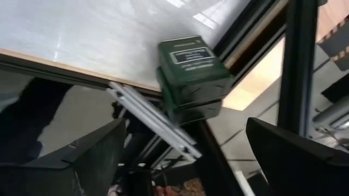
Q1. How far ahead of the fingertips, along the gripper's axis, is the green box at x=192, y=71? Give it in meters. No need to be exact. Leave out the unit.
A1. 0.10

